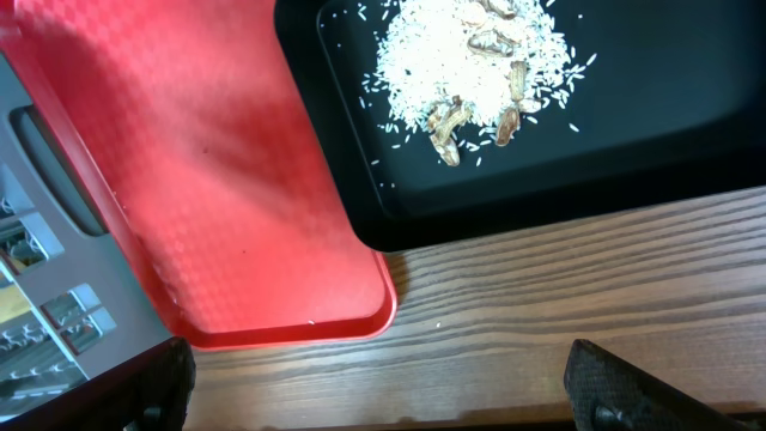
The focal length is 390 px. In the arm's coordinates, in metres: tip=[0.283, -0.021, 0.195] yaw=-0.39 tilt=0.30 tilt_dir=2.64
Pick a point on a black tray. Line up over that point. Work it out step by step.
Black tray: pixel (666, 111)
Going straight down, the gripper lands at: (466, 159)
Error right in the picture ≈ 0.113 m
Error up in the picture ≈ 0.039 m
Picture right, in the arm's axes = (cos(yaw), sin(yaw)) = (cos(-0.39), sin(-0.39)) = (0.925, -0.380)
Picture up, in the arm's axes = (-sin(yaw), cos(yaw)) = (0.380, 0.925)
Move = error right * picture right + error up * picture up = 0.113 * (0.925, -0.380) + 0.039 * (0.380, 0.925) = (0.119, -0.007) m
Goal = tip + move = (0.283, -0.021) + (0.119, -0.007) = (0.402, -0.028) m
Length of the move = sqrt(0.119^2 + (-0.007)^2) = 0.119 m
Lined up before moving (within 0.02 m)? 0.119 >= 0.02, so no
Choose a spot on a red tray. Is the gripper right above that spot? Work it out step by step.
Red tray: pixel (165, 72)
Going straight down, the gripper lands at: (466, 159)
Error right in the picture ≈ -0.258 m
Error up in the picture ≈ 0.054 m
Picture right, in the arm's axes = (cos(yaw), sin(yaw)) = (cos(-0.39), sin(-0.39)) = (0.925, -0.380)
Picture up, in the arm's axes = (-sin(yaw), cos(yaw)) = (0.380, 0.925)
Move = error right * picture right + error up * picture up = -0.258 * (0.925, -0.380) + 0.054 * (0.380, 0.925) = (-0.218, 0.148) m
Goal = tip + move = (0.283, -0.021) + (-0.218, 0.148) = (0.065, 0.127) m
Length of the move = sqrt((-0.218)^2 + 0.148^2) = 0.263 m
Lined up (within 0.02 m)? 0.263 >= 0.02, so no
